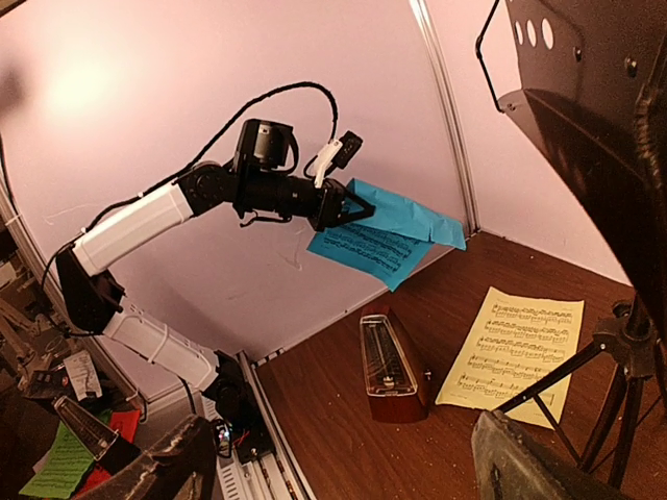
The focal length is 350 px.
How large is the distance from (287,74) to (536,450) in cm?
73.8

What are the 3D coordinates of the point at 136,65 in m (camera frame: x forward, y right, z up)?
(0.535, -0.386, 0.347)

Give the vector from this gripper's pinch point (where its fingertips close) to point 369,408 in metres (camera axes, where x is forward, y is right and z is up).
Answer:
(0.470, 0.052, -0.222)

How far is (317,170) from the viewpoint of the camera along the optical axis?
0.497m

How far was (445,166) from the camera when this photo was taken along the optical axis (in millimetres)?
900

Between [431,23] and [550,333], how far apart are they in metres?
0.758

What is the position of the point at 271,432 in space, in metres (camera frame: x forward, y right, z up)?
(0.569, -0.121, -0.334)

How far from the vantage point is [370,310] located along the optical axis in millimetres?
790

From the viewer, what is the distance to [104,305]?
41.3 cm

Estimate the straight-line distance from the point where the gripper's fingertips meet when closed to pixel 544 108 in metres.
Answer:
0.260

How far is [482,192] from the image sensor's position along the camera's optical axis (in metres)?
0.899

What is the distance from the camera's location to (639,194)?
0.108m

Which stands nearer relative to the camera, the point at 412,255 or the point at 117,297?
the point at 117,297

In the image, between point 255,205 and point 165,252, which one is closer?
point 255,205

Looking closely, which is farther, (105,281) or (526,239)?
(526,239)

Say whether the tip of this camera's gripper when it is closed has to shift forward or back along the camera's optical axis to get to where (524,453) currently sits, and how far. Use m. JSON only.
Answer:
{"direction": "back", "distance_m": 0.028}

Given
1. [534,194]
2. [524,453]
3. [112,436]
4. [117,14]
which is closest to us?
[524,453]

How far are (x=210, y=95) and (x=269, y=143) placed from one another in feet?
0.891

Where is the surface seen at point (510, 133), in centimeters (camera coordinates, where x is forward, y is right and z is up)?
(71.6, 39.3, 26.0)

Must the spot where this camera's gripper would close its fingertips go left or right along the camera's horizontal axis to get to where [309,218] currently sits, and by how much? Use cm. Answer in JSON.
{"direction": "left", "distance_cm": 4.5}

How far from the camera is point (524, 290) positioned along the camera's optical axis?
2.221 ft

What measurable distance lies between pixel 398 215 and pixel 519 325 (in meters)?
0.319

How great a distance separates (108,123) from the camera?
1.791ft

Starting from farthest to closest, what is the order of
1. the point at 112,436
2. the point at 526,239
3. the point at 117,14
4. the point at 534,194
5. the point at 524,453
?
1. the point at 526,239
2. the point at 534,194
3. the point at 112,436
4. the point at 117,14
5. the point at 524,453

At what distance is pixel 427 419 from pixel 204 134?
0.651m

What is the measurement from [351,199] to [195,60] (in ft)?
1.374

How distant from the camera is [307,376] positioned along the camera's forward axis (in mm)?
676
